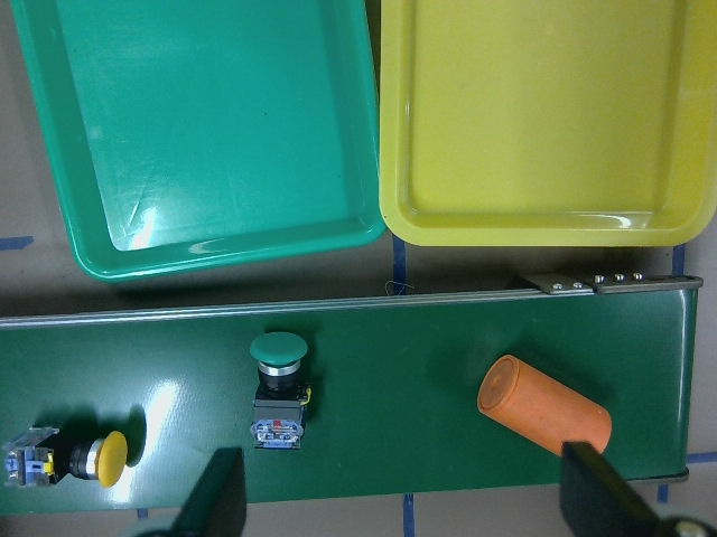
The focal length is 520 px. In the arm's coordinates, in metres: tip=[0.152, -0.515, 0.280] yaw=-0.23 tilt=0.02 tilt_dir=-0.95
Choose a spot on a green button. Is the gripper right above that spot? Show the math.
Green button: pixel (277, 349)
Spot straight below the gripper: (374, 313)
Error right in the picture ≈ -0.068 m
Error up in the picture ≈ -0.021 m
Picture right, in the arm's axes = (cos(yaw), sin(yaw)) = (cos(-0.23), sin(-0.23)) = (0.974, -0.228)
Picture up, in the arm's axes = (-sin(yaw), cos(yaw)) = (0.228, 0.974)
Move = error right * picture right + error up * picture up = -0.068 * (0.974, -0.228) + (-0.021) * (0.228, 0.974) = (-0.071, -0.005) m
Goal = tip + move = (0.152, -0.515) + (-0.071, -0.005) = (0.081, -0.520) m
Length of the move = sqrt((-0.071)^2 + (-0.005)^2) = 0.071 m
Lined up (within 0.02 m)? 0.071 >= 0.02, so no
